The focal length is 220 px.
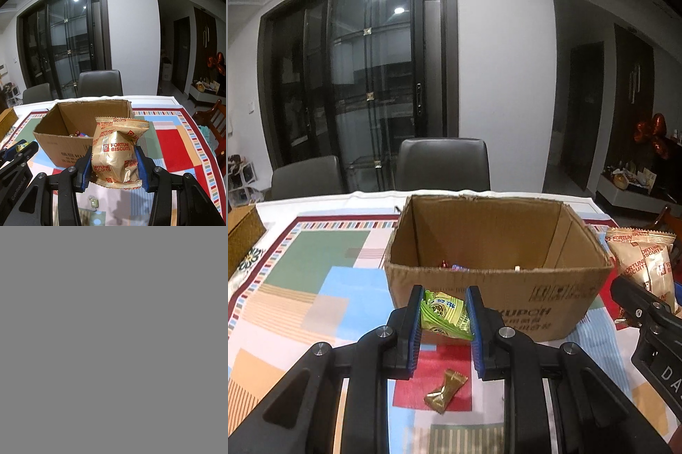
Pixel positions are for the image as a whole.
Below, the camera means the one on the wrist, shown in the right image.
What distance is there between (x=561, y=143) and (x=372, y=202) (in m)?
3.380

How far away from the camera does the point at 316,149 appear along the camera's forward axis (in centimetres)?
139.4

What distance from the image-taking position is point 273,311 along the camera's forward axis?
0.879ft

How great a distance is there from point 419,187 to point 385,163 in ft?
2.478

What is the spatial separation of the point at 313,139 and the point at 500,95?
1415mm

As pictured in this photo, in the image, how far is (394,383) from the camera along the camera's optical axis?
0.210 m

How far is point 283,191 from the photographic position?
2.226 feet

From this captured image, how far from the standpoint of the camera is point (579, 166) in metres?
2.629

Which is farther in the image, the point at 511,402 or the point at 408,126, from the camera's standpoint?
the point at 408,126

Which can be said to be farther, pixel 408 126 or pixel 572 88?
pixel 572 88

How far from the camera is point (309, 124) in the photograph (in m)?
1.260

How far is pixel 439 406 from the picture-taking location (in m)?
0.184

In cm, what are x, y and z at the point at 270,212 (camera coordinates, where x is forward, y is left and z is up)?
(57.9, 68.0, 6.5)

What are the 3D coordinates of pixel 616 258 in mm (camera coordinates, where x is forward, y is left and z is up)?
(121, -116, -20)

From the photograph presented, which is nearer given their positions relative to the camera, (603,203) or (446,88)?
(446,88)

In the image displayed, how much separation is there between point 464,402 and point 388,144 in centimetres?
150.5

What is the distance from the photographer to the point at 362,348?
6.0cm

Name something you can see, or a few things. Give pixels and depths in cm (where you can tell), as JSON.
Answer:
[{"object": "gold-wrapped candy", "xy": [444, 389], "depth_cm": 20.1}, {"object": "open cardboard box", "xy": [492, 286], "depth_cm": 18.2}, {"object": "green snack packet", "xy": [445, 312], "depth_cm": 9.4}, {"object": "bag", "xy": [646, 262]}, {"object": "patterned tablecloth", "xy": [307, 286], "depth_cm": 32.9}]
